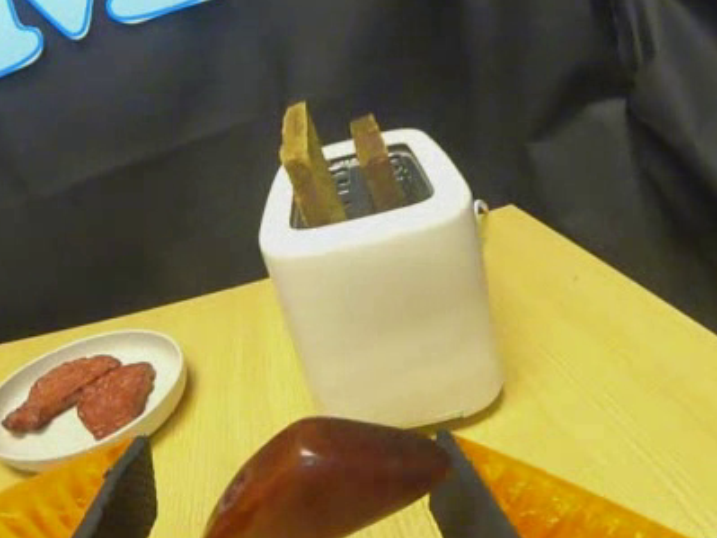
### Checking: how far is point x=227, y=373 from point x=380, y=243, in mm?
Around 240 mm, point to point.

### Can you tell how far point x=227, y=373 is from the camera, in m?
Its depth is about 0.47 m.

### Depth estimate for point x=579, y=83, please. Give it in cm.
72 cm from the camera.

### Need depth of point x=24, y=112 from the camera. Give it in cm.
The camera is 57 cm from point x=24, y=112.

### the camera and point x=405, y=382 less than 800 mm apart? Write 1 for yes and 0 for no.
1

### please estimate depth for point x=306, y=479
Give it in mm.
I'd estimate 103 mm.

